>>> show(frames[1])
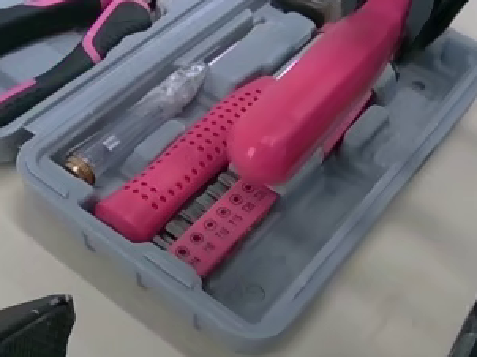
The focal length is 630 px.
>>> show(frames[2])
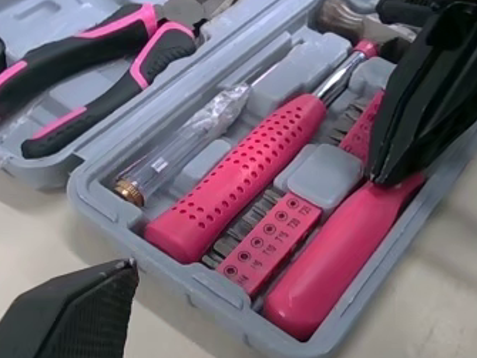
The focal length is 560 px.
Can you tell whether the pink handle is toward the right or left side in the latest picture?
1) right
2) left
1

